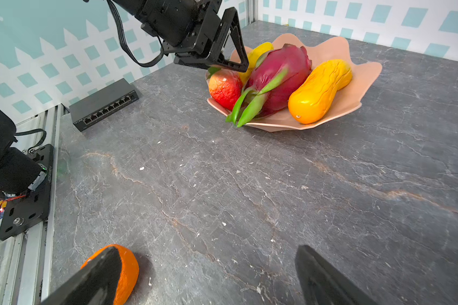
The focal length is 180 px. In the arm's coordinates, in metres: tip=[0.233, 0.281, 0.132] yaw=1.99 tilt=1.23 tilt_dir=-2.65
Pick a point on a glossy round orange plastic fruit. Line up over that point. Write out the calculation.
Glossy round orange plastic fruit: at (128, 279)
Where the gripper would land: (230, 297)
Offset right in the image ≈ -0.102 m
Offset up in the image ≈ 0.015 m
Image right, in the arm's axes = (cos(yaw), sin(yaw)) = (cos(1.99), sin(1.99)) = (-0.407, 0.913)
Image up, in the arm's axes = (-sin(yaw), cos(yaw)) = (-0.913, -0.407)
Move = offset right * image right + offset up * image up = -0.102 * (-0.407, 0.913) + 0.015 * (-0.913, -0.407) = (0.028, -0.099) m
Goal = tip + move = (0.233, 0.281) + (0.028, -0.099) = (0.261, 0.182) m
Distance to move = sqrt(0.028^2 + (-0.099)^2) = 0.103 m
Lined up before the move (within 0.02 m)? 0.103 >= 0.02, so no
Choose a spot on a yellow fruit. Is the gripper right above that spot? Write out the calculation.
Yellow fruit: at (310, 99)
Where the gripper would land: (230, 297)
Offset right in the image ≈ 0.129 m
Offset up in the image ≈ 0.180 m
Image right, in the arm's axes = (cos(yaw), sin(yaw)) = (cos(1.99), sin(1.99)) = (-0.407, 0.913)
Image up, in the arm's axes = (-sin(yaw), cos(yaw)) = (-0.913, -0.407)
Move = offset right * image right + offset up * image up = 0.129 * (-0.407, 0.913) + 0.180 * (-0.913, -0.407) = (-0.217, 0.045) m
Goal = tip + move = (0.233, 0.281) + (-0.217, 0.045) = (0.016, 0.326) m
Distance to move = sqrt((-0.217)^2 + 0.045^2) = 0.222 m
Lined up (within 0.02 m)? 0.222 >= 0.02, so no
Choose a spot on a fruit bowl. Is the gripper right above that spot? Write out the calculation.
Fruit bowl: at (334, 49)
Where the gripper would land: (230, 297)
Offset right in the image ≈ 0.217 m
Offset up in the image ≈ 0.310 m
Image right, in the arm's axes = (cos(yaw), sin(yaw)) = (cos(1.99), sin(1.99)) = (-0.407, 0.913)
Image up, in the arm's axes = (-sin(yaw), cos(yaw)) = (-0.913, -0.407)
Move = offset right * image right + offset up * image up = 0.217 * (-0.407, 0.913) + 0.310 * (-0.913, -0.407) = (-0.371, 0.072) m
Goal = tip + move = (0.233, 0.281) + (-0.371, 0.072) = (-0.138, 0.353) m
Distance to move = sqrt((-0.371)^2 + 0.072^2) = 0.378 m
Lined up (within 0.02 m)? 0.378 >= 0.02, so no
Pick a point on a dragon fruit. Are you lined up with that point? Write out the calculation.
Dragon fruit: at (281, 71)
Where the gripper would land: (230, 297)
Offset right in the image ≈ 0.105 m
Offset up in the image ≈ 0.230 m
Image right, in the arm's axes = (cos(yaw), sin(yaw)) = (cos(1.99), sin(1.99)) = (-0.407, 0.913)
Image up, in the arm's axes = (-sin(yaw), cos(yaw)) = (-0.913, -0.407)
Move = offset right * image right + offset up * image up = 0.105 * (-0.407, 0.913) + 0.230 * (-0.913, -0.407) = (-0.253, 0.002) m
Goal = tip + move = (0.233, 0.281) + (-0.253, 0.002) = (-0.020, 0.283) m
Distance to move = sqrt((-0.253)^2 + 0.002^2) = 0.253 m
Lined up (within 0.02 m)? 0.253 >= 0.02, so no
